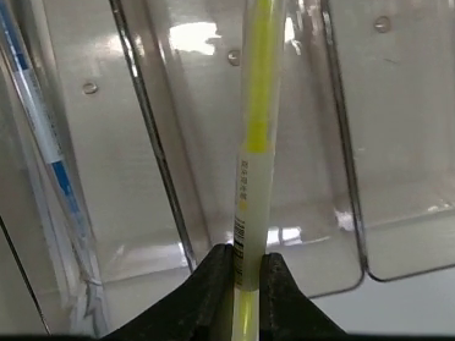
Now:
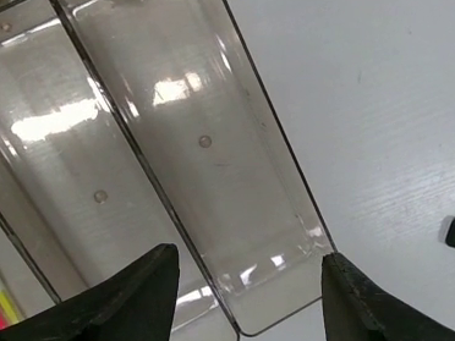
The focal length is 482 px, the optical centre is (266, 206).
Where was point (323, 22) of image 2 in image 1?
out of view
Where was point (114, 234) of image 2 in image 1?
[237, 110]
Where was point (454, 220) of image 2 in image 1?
out of view
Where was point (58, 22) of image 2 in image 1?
out of view
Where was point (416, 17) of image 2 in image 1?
out of view
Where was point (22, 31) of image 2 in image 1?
out of view
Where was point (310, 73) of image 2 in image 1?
out of view
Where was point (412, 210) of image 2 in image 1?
out of view
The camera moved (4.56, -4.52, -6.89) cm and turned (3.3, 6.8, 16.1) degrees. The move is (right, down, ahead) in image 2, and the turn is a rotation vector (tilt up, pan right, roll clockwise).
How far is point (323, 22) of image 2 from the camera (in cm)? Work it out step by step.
Match in image 1: out of view, so can't triangulate
Depth ≈ 32.8 cm
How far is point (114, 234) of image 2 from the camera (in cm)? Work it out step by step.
Match in image 1: (237, 110)
Lens distortion: small
Corrected for the turn = (237, 110) rotated by (-3.3, -6.8, -16.1) degrees = (158, 157)
Shift in y = 157 - 234 = -77 px
Pixels from centre = 157 - 206 = -49 px
Depth = (focal length × move down - pixels from centre × move ahead) / shift = (482 × (-4.52) - (-49) × (-6.89)) / (-77) = (-2178.64 - 337.61) / (-77) = -2516.25 / (-77) = 32.7 cm
